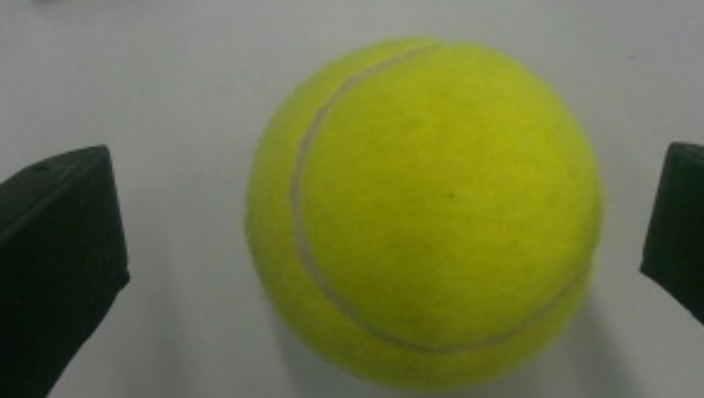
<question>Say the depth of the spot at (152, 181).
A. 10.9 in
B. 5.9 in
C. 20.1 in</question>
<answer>B</answer>
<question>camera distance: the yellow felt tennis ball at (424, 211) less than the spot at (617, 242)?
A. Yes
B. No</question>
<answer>A</answer>
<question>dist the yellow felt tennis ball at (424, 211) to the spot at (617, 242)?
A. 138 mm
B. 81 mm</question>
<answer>B</answer>
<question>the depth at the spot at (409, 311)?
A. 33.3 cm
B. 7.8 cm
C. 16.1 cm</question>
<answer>B</answer>
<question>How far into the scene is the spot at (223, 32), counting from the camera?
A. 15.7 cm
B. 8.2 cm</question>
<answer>A</answer>
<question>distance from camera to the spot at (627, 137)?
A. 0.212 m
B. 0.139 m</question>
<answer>B</answer>
